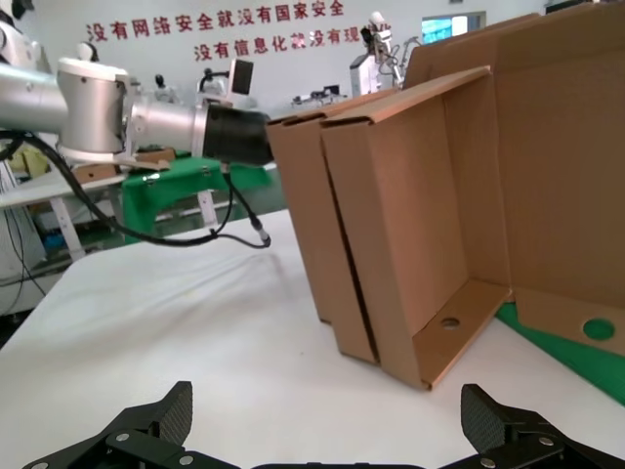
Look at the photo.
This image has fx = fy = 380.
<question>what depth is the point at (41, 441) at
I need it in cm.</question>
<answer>The point at (41, 441) appears at a camera distance of 33.9 cm.</answer>
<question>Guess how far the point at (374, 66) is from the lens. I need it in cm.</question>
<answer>The range from the camera to the point at (374, 66) is 422.7 cm.</answer>
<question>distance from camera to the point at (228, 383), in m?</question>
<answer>The z-distance from the camera to the point at (228, 383) is 0.381 m.</answer>
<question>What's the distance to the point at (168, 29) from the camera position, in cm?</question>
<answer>Seen from the camera, the point at (168, 29) lies at a depth of 538.0 cm.</answer>
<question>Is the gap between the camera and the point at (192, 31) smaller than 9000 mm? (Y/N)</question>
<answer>Y.</answer>
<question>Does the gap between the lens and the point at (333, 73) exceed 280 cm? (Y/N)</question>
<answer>Y.</answer>
